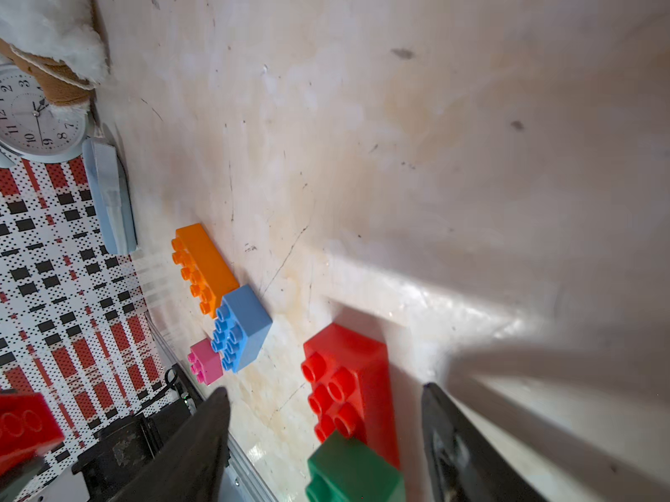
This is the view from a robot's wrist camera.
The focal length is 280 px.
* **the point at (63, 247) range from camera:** 0.534 meters
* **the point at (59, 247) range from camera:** 0.530 meters
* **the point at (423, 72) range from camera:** 0.078 meters
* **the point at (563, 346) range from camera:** 0.077 meters
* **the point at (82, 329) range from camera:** 0.585 meters
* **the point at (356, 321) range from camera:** 0.128 meters
